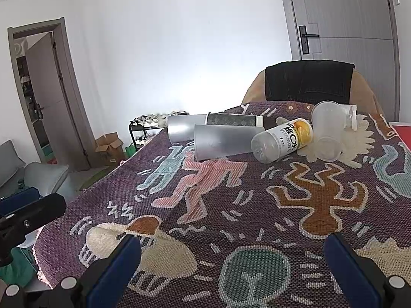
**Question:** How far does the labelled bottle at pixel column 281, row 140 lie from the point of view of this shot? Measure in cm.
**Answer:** Approximately 43.5 cm

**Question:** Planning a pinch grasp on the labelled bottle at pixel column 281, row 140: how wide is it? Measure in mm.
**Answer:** Approximately 60 mm

